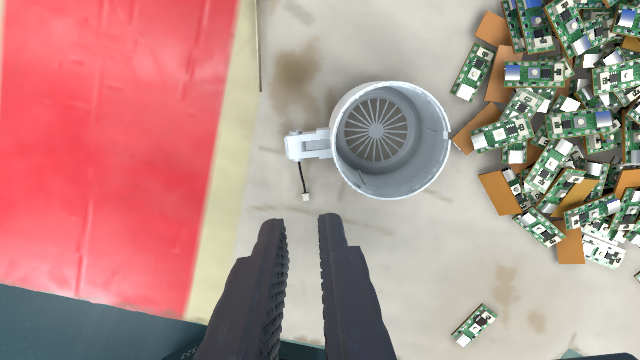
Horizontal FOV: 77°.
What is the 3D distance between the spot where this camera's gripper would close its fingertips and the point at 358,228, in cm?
4.8

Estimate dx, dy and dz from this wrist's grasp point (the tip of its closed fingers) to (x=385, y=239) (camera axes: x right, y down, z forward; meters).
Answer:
(0.048, 0.006, 0.038)

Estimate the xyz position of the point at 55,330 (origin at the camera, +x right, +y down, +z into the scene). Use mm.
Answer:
(-715, 407, 1092)

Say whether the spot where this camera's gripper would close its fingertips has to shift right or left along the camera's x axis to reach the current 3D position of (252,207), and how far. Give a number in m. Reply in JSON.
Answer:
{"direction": "left", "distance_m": 0.031}

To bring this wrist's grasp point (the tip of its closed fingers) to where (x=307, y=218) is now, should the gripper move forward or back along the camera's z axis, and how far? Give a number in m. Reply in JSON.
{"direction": "forward", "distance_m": 0.034}

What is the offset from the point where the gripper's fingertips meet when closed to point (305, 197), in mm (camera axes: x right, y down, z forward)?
(0, -19, 28)

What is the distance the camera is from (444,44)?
218 millimetres

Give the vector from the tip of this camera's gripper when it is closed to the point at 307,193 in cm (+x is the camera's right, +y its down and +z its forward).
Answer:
(0.1, -2.2, 2.7)

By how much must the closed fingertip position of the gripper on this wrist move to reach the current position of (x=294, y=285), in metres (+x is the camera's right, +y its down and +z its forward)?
(-0.007, 0.036, 0.044)

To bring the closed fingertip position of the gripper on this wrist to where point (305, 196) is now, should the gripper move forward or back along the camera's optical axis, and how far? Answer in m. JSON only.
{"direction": "forward", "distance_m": 0.028}

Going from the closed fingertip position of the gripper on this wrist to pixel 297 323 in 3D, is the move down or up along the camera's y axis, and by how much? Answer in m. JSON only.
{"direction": "down", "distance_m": 0.061}

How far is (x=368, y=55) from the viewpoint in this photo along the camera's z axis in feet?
0.717

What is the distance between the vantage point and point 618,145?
0.223 metres

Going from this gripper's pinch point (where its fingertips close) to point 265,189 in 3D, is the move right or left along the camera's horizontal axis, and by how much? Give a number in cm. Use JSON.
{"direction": "left", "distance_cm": 2.3}

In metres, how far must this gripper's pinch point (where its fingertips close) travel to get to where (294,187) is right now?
0.039

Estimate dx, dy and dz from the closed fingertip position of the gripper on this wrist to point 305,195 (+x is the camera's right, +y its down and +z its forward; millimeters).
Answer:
(0, -21, 27)

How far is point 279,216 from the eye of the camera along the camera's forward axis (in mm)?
239
